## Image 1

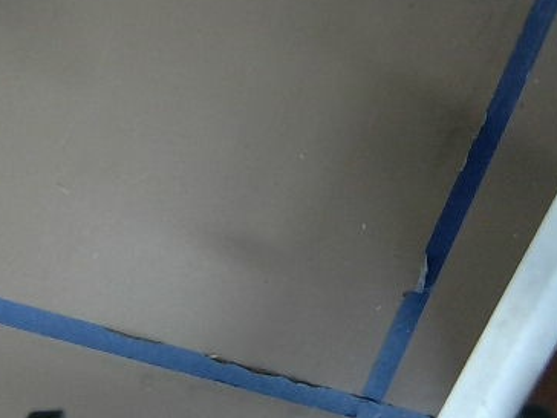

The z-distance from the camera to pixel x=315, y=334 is 28.8 cm.
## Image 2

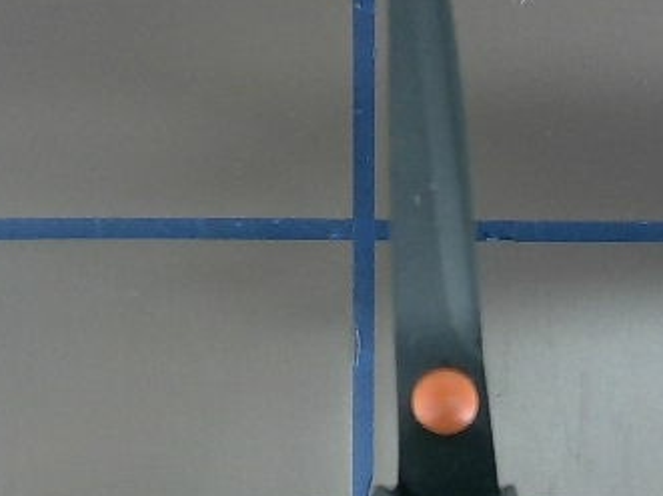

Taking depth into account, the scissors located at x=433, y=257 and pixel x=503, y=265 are 30.4 cm apart.
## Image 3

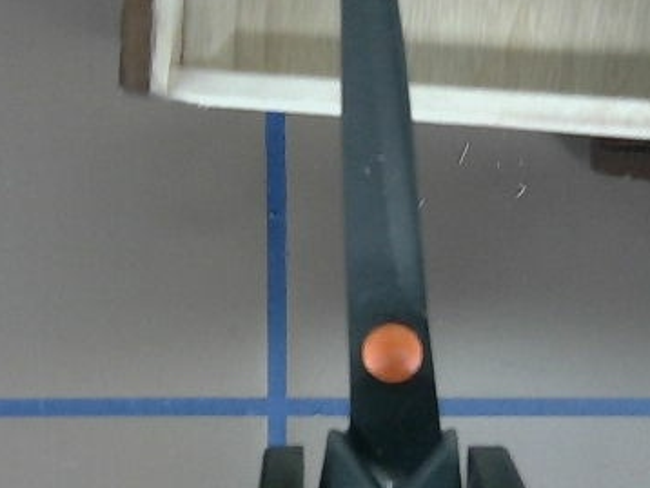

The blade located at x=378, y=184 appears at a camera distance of 13.9 cm.
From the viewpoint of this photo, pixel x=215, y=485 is 44.1 cm away.
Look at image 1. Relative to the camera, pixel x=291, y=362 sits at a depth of 29.0 cm.
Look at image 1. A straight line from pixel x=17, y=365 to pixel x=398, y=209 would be 15.8 cm long.
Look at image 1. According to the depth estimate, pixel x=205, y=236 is 26.7 cm from the camera.
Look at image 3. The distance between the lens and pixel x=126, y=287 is 43.0 cm.
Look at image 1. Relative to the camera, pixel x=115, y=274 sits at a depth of 26.5 cm.
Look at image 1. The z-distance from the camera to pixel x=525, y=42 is 26.4 cm.
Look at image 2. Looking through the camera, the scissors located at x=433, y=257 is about 13.7 cm away.
